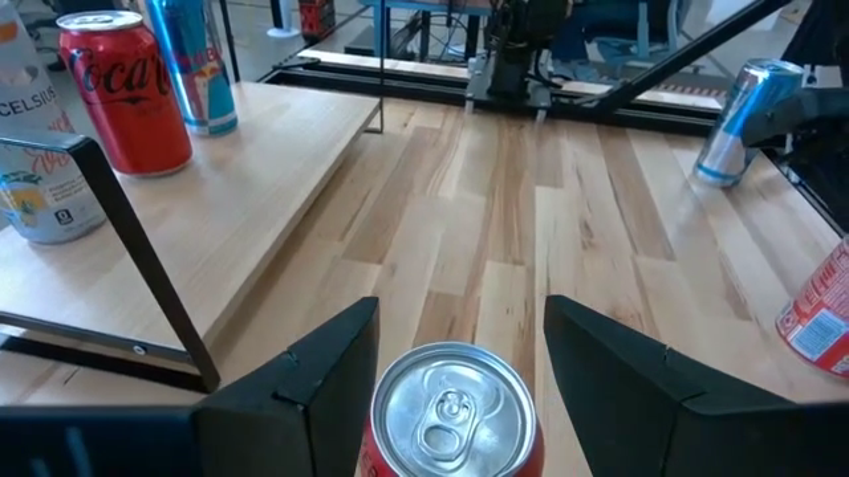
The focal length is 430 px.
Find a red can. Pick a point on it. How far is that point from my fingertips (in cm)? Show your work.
Where the fingertips would meet: pixel (467, 317), depth ≈ 11.0 cm
Red can: pixel (108, 41), depth ≈ 30.5 cm
Forward = object depth - fingertip depth = 30.5 - 11.0 = 19.5 cm
Right of the fingertips ≈ -23.9 cm
Down from the fingertips ≈ -16.3 cm
Total distance = sqrt(forward^2 + right^2 + down^2) = sqrt(19.5^2 + (-23.9)^2 + (-16.3)^2) = 34.9 cm
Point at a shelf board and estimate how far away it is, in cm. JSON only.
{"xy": [219, 211], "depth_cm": 34.9}
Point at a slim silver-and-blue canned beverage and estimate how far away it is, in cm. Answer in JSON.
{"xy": [767, 81], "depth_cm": 42.9}
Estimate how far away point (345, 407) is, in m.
0.07
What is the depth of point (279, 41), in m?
3.44
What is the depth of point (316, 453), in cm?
6.2
